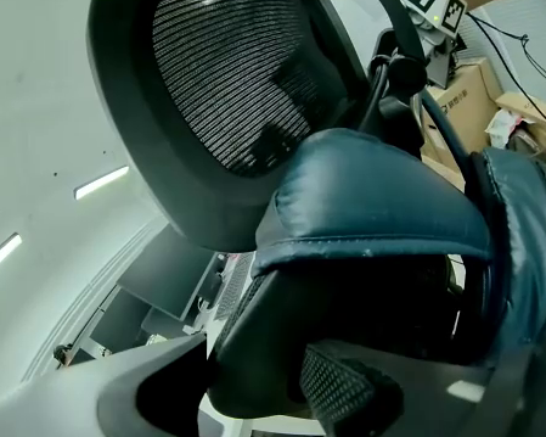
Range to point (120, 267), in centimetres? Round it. 262 cm
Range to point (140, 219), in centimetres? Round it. 341 cm
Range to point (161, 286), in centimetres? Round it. 60 cm
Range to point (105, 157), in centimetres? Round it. 247 cm
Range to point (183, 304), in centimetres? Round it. 60 cm
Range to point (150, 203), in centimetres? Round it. 377 cm
